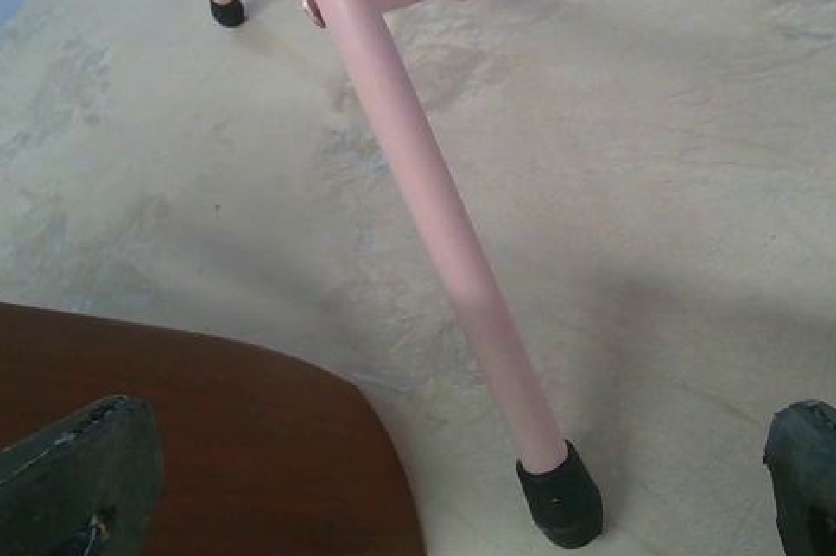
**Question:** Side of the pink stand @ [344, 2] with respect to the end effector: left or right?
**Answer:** Left.

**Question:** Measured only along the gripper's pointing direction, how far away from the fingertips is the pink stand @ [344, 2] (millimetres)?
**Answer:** Still 80 mm.

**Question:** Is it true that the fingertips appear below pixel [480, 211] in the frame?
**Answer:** Yes.

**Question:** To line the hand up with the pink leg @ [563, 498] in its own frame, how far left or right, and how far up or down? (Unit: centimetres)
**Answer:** Move the gripper 2.7 cm right and 7.6 cm down.

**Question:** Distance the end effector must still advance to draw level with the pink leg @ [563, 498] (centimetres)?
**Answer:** That'd be 5.4 cm.

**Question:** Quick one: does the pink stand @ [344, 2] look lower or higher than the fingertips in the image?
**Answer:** In the image, the pink stand @ [344, 2] appears higher than the fingertips.

